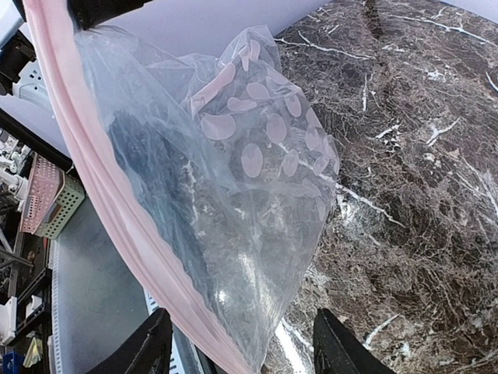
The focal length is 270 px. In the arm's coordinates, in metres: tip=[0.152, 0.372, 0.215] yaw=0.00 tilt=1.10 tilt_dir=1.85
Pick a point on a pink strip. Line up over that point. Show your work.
Pink strip: pixel (148, 255)
Where the gripper would land: (334, 329)
Error right in the picture: about -0.018 m
Error up in the picture: about 0.020 m
Picture right, in the arm's axes = (cos(yaw), sin(yaw)) = (cos(0.00), sin(0.00)) = (1.000, 0.000)
Picture up, in the arm's axes = (-sin(yaw), cos(yaw)) = (0.000, 1.000)
Move = error right * picture right + error up * picture up = -0.018 * (1.000, 0.000) + 0.020 * (0.000, 1.000) = (-0.018, 0.020) m
Goal = tip + move = (0.152, 0.372) + (-0.018, 0.020) = (0.134, 0.392) m
Length of the move = sqrt((-0.018)^2 + 0.020^2) = 0.027 m
Lined up before moving (within 0.02 m)? 0.027 >= 0.02, so no
